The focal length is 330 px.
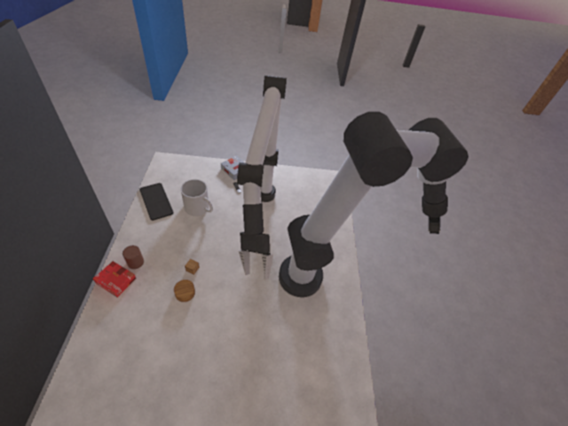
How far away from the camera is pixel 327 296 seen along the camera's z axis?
97.2 centimetres

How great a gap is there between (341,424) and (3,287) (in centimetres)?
105.7

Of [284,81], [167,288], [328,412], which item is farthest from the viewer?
[167,288]

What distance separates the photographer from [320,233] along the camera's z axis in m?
0.780

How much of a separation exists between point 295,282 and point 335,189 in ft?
1.174

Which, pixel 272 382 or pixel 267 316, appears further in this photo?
pixel 267 316

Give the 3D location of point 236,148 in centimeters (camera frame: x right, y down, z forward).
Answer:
(-32.6, -44.2, 228.9)

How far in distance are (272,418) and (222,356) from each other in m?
0.184

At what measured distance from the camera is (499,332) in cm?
160.6

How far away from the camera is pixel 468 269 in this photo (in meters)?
1.829

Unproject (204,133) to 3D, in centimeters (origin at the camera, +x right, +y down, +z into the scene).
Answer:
(-56.3, -56.3, 236.0)

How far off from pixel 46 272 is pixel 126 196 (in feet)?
2.498

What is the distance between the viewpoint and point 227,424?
2.440 ft

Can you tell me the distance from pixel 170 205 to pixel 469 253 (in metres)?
1.660

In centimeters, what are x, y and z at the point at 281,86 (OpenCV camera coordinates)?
(-0.6, -33.4, 87.9)

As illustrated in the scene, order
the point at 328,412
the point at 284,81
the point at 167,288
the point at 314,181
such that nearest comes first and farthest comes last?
the point at 328,412
the point at 284,81
the point at 167,288
the point at 314,181

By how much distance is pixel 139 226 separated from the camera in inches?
41.87

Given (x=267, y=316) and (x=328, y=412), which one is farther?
(x=267, y=316)

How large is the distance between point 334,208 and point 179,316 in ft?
1.674

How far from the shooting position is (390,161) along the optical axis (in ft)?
1.985

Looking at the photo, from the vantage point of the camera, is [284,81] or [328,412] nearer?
[328,412]

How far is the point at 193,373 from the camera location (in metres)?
0.804

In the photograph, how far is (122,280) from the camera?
0.911m
